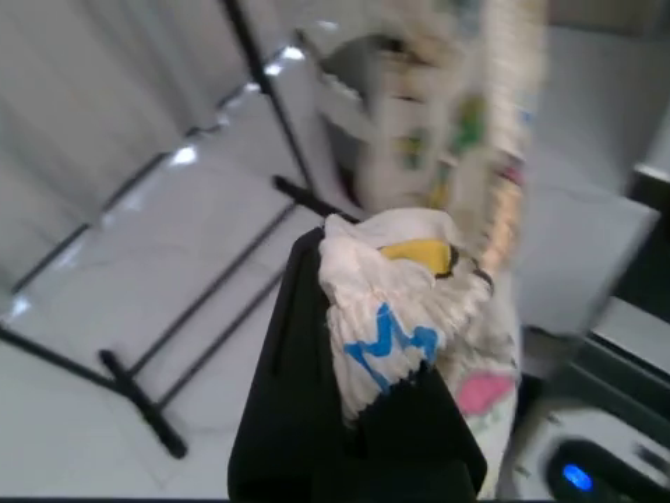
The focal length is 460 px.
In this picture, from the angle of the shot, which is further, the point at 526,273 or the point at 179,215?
the point at 179,215

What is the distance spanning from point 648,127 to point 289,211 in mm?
967

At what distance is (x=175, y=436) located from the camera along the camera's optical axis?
3.398 feet

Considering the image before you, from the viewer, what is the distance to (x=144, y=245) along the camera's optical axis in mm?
1423

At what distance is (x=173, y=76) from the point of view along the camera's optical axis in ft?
4.755

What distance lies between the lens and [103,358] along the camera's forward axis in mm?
1172

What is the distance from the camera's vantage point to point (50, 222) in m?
1.433

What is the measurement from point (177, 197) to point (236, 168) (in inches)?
8.92

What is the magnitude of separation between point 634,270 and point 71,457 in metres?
1.247

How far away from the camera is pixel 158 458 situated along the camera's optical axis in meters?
1.033

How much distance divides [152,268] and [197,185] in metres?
0.340

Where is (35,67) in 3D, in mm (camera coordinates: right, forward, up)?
(-865, 1213, 534)

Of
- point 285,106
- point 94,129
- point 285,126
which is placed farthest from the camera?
point 285,106

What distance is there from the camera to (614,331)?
492 mm

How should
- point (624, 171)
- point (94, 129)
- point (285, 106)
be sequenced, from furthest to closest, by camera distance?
point (285, 106) → point (94, 129) → point (624, 171)

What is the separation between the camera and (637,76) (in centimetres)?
133.6

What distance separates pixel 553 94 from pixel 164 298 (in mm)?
1284

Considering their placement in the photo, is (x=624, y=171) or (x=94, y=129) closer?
(x=624, y=171)

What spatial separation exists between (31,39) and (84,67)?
0.162 meters

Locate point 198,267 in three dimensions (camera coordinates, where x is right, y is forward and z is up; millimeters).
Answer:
(-409, 1321, -49)

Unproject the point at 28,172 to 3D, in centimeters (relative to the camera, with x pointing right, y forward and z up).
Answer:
(-93.9, 128.7, 24.3)

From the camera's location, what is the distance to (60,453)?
1.092 meters

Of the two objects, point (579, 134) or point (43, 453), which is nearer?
point (43, 453)
